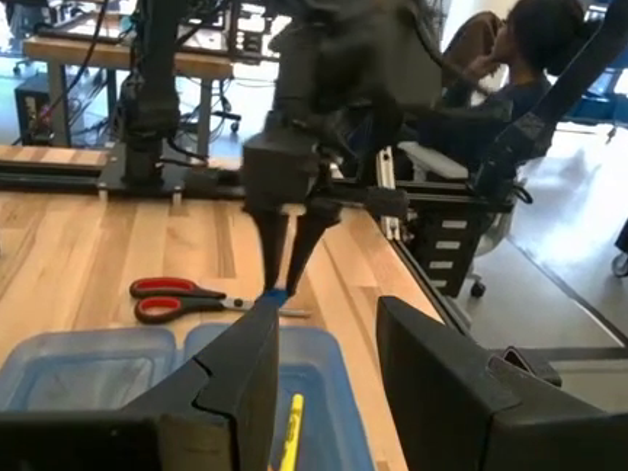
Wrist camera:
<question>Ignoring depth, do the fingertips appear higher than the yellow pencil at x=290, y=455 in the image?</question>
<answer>yes</answer>
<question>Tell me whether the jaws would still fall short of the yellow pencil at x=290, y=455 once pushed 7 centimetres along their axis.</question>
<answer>yes</answer>
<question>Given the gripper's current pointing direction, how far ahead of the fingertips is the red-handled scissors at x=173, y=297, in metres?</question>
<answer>~0.360 metres</answer>
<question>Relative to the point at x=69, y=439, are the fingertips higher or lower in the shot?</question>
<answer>higher</answer>
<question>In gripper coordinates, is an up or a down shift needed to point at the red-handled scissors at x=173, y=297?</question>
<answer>down</answer>
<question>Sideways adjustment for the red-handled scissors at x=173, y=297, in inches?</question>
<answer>5.1 inches to the left</answer>
